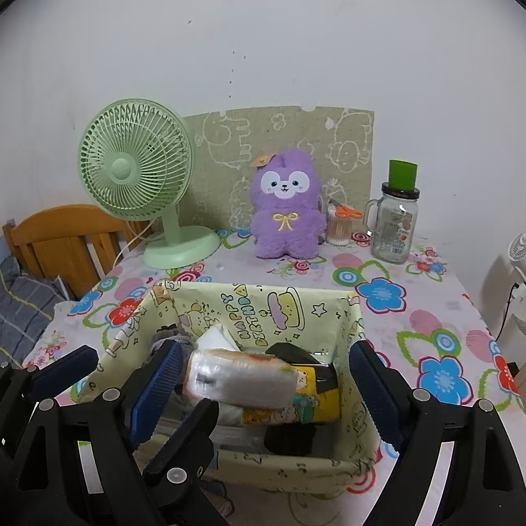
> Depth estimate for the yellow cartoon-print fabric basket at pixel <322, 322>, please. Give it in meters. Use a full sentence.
The depth of the yellow cartoon-print fabric basket at pixel <322, 322> is 0.228 m.
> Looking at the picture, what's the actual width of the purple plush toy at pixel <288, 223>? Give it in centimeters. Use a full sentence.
The physical width of the purple plush toy at pixel <288, 223> comes out to 11.9 cm.
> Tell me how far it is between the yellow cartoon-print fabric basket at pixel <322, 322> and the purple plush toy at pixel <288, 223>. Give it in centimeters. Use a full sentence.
The real-world distance between the yellow cartoon-print fabric basket at pixel <322, 322> and the purple plush toy at pixel <288, 223> is approximately 24.7 cm.
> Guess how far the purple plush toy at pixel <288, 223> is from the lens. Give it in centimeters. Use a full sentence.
From where the picture was taken, the purple plush toy at pixel <288, 223> is about 43.3 cm away.
